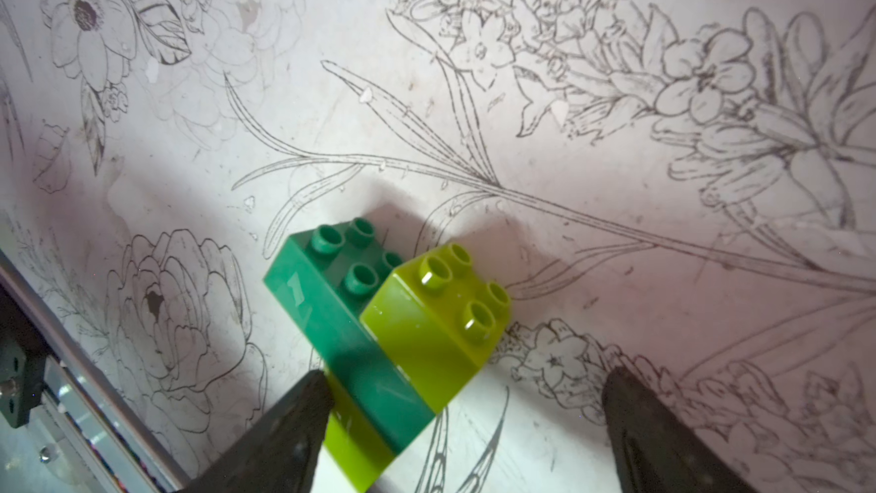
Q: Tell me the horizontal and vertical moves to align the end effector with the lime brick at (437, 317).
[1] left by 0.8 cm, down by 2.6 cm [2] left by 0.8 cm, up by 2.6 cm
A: 2
